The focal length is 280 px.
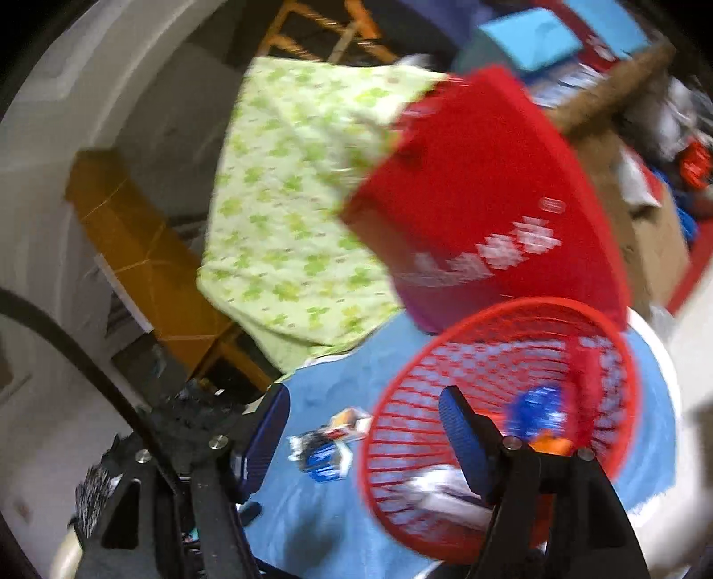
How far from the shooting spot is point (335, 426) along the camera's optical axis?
53.2 cm

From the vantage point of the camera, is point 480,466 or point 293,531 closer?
point 480,466

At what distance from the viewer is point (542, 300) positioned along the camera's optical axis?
0.223m

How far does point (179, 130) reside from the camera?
1974 millimetres

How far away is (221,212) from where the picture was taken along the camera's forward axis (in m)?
1.242

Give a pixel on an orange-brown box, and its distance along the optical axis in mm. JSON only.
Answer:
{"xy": [138, 258], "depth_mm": 1122}

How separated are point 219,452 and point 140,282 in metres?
1.654

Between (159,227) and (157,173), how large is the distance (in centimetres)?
172.1

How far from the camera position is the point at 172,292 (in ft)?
3.875

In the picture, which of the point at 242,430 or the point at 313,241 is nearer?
the point at 242,430

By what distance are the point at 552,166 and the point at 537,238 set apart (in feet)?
0.254

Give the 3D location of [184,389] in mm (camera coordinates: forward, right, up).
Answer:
(1224, -973, -422)

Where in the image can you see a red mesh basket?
(498, 417)

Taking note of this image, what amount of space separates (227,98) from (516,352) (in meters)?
3.651

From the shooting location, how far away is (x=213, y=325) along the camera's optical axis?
129.9cm

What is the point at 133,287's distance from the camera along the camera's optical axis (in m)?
1.183

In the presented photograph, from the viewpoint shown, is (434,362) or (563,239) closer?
(563,239)

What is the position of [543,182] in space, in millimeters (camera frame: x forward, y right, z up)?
(181, 162, 115)

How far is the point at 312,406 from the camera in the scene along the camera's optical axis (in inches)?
33.91
